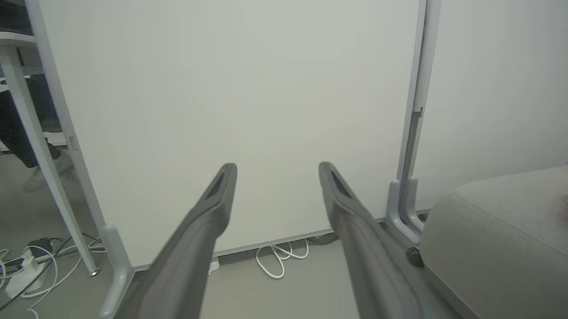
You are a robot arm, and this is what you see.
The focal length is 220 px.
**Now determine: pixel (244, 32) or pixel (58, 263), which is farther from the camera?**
Pixel (58, 263).

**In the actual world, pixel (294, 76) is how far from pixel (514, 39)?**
85.4 cm.

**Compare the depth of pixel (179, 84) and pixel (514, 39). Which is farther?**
Pixel (514, 39).

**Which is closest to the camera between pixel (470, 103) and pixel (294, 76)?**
Pixel (294, 76).

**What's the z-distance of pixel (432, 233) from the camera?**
58.0 cm.

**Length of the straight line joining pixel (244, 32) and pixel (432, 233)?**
73.1 cm.

